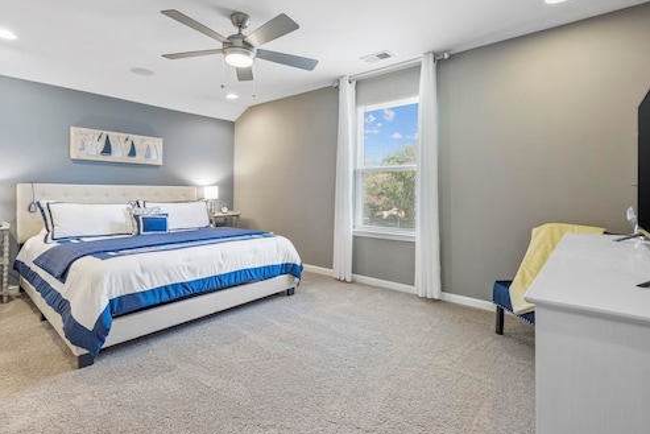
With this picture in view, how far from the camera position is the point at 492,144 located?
342 cm

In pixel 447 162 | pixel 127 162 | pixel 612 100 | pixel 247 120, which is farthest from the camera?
pixel 247 120

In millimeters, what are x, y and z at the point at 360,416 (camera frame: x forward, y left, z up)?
(1906, -174, -1044)

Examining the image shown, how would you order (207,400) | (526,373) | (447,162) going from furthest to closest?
(447,162), (526,373), (207,400)

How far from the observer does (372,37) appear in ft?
10.4

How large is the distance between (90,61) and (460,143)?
4.05 m

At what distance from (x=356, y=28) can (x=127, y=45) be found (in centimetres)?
222

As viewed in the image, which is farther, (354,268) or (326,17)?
(354,268)

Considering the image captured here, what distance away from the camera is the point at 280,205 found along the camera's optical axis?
5.22 m

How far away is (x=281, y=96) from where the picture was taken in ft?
16.5

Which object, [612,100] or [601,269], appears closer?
[601,269]

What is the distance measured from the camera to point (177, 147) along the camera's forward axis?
16.5ft

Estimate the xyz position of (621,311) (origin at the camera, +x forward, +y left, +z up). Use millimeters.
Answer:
(919, -714, -225)

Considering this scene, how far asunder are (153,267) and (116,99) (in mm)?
3030

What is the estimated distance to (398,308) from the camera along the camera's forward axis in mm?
3557

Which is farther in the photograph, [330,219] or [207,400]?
[330,219]

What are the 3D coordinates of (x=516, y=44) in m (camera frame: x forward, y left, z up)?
(3.23, -1.75, 1.61)

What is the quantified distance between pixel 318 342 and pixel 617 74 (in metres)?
3.16

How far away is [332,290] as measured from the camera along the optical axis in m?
4.04

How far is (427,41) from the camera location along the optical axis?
10.8ft

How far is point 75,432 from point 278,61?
2.73 m

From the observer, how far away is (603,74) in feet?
9.50

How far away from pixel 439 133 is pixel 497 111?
1.85 feet
